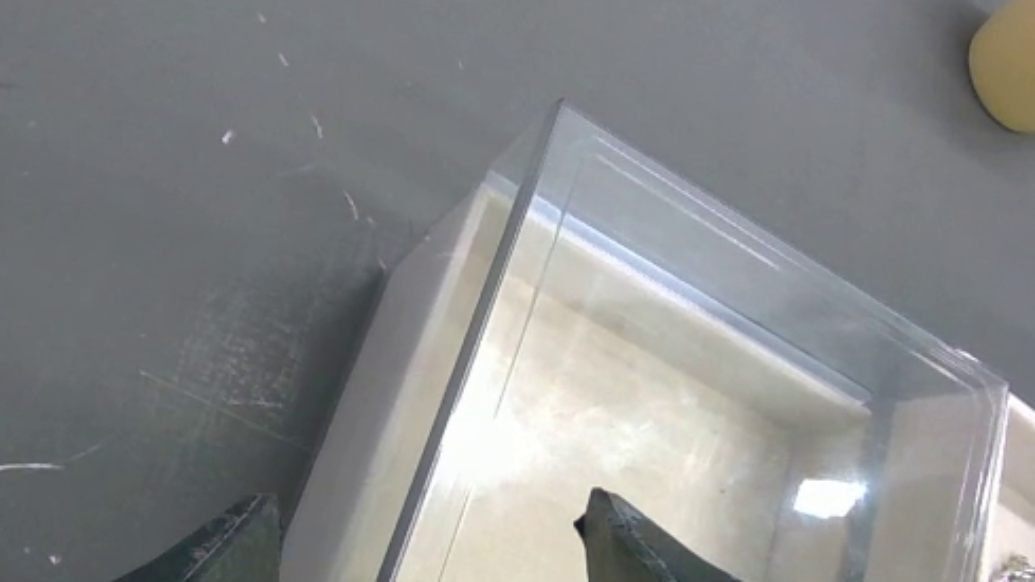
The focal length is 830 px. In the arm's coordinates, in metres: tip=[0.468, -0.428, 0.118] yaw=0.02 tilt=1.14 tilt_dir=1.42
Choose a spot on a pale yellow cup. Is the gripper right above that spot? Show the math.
Pale yellow cup: at (1031, 53)
Spot straight below the gripper: (376, 532)
Offset right in the picture ≈ 0.317 m
Offset up in the picture ≈ 0.231 m
Picture right, in the arm's axes = (cos(yaw), sin(yaw)) = (cos(0.02), sin(0.02)) = (1.000, 0.020)
Picture up, in the arm's axes = (-sin(yaw), cos(yaw)) = (-0.020, 1.000)
Move = offset right * picture right + offset up * picture up = 0.317 * (1.000, 0.020) + 0.231 * (-0.020, 1.000) = (0.312, 0.237) m
New position = tip + move = (0.468, -0.428) + (0.312, 0.237) = (0.780, -0.191) m
Distance to move = sqrt(0.312^2 + 0.237^2) = 0.392 m
Lined up (within 0.02 m)? 0.392 >= 0.02, so no
